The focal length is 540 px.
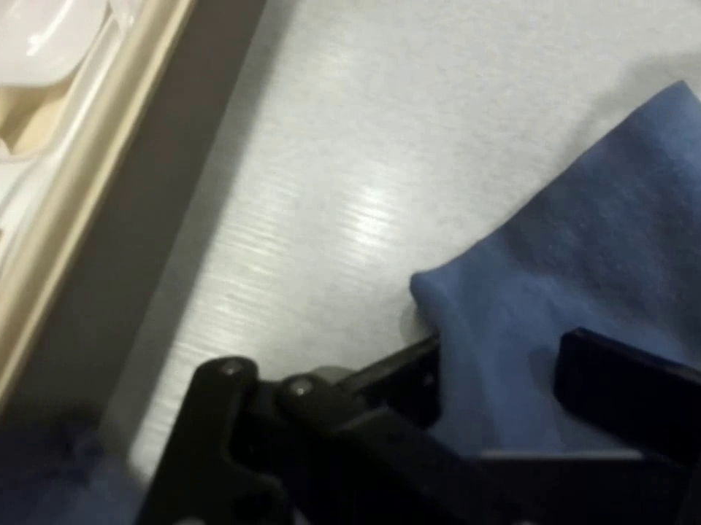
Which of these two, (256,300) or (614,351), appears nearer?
(614,351)

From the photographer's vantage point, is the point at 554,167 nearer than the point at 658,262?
No

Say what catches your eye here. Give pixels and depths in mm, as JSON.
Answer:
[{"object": "shirt", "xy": [651, 219], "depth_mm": 147}]

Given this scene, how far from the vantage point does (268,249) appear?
0.165 meters

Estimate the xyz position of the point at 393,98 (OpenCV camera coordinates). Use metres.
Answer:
(0.015, -0.057, 0.185)

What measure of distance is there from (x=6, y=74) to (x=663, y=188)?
0.190 m

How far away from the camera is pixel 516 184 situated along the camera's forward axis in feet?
0.570

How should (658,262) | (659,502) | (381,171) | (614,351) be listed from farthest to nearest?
(381,171)
(658,262)
(614,351)
(659,502)

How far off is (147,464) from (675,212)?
0.159 meters

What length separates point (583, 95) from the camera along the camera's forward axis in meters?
0.187

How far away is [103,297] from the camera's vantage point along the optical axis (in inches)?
5.33

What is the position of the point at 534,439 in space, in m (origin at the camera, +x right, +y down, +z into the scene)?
(0.050, 0.048, 0.141)

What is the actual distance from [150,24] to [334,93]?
0.067 m

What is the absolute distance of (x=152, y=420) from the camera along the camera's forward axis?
0.148m

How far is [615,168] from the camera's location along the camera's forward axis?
0.152 meters

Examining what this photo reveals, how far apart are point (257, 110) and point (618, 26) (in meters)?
0.140

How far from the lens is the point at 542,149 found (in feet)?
0.586

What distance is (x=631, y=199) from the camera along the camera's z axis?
0.150m
